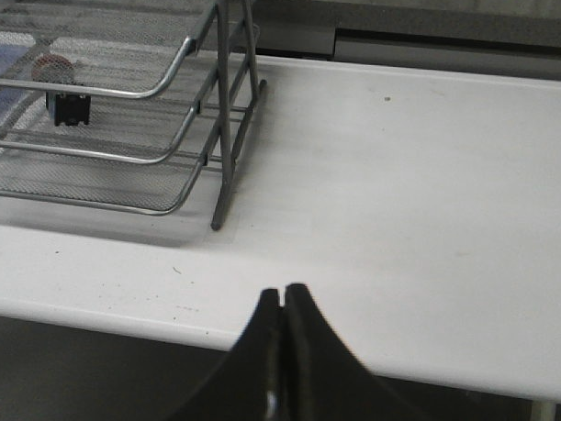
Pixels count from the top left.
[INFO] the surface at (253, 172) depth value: 514 millimetres
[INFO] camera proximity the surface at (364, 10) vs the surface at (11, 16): the surface at (11, 16)
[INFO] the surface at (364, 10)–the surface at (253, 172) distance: 292 millimetres
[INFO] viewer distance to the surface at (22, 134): 493 millimetres
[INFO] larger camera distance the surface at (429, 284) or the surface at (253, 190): the surface at (253, 190)
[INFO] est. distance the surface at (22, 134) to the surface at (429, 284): 449 millimetres
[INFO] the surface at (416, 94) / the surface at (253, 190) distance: 289 millimetres
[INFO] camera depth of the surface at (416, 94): 626 millimetres
